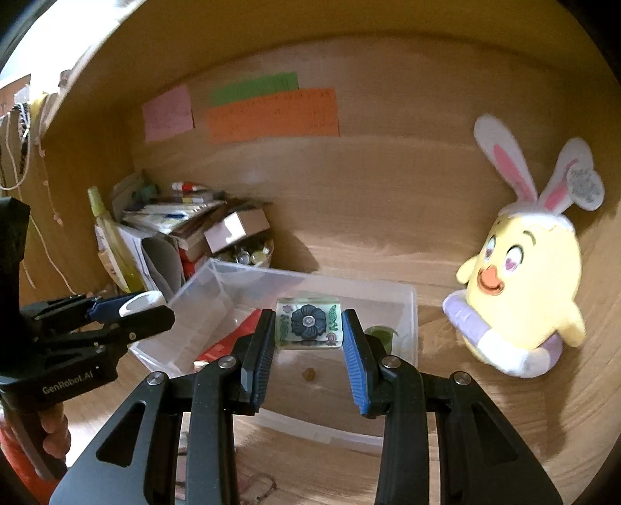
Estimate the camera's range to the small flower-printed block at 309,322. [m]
Roughly 0.118 m.
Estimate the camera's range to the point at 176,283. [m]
Roughly 0.338 m.
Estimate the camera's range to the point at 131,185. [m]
Roughly 0.374 m.
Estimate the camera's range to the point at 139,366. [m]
Roughly 0.243 m.
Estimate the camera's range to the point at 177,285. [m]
Roughly 0.342 m.
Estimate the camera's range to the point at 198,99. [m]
Roughly 0.292 m.
